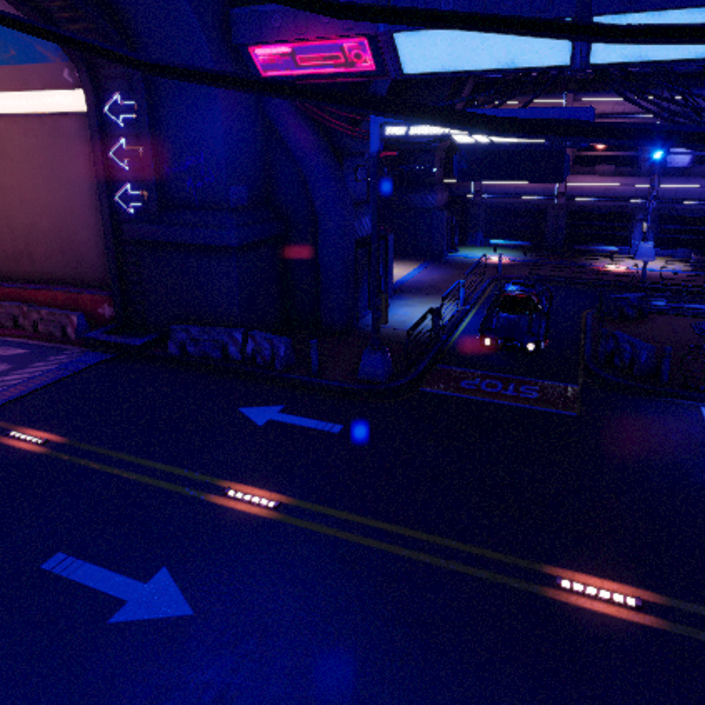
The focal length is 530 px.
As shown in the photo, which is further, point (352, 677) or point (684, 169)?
point (684, 169)

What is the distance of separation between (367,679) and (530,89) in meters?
31.9

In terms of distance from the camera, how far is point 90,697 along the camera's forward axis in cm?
734

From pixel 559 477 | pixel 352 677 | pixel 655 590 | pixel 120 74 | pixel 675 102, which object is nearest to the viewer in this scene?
pixel 352 677

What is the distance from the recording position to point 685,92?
40.0ft

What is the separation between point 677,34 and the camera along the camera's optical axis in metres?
0.90

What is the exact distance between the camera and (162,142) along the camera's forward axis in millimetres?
16659

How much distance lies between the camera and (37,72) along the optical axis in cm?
1753

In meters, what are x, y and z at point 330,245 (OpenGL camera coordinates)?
(-0.71, 3.70, -17.91)

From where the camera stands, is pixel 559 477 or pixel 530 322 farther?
pixel 530 322

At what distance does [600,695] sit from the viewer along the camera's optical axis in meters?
7.07

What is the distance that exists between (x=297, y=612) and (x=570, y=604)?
4.07 m

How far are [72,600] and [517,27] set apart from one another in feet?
32.7

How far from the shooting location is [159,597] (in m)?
8.74

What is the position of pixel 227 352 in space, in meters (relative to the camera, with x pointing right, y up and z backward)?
(-3.89, 0.10, -17.05)

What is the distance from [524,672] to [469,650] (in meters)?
0.73

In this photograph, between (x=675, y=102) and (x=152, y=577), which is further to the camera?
(x=675, y=102)

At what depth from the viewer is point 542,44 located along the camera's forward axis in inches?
490

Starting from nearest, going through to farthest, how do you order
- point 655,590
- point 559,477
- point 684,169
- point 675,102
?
1. point 655,590
2. point 559,477
3. point 675,102
4. point 684,169

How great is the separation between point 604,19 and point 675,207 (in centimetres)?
2136

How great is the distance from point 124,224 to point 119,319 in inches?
138

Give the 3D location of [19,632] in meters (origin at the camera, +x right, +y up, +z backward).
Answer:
(-4.68, -3.88, -8.26)

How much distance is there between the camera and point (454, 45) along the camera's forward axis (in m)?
13.2
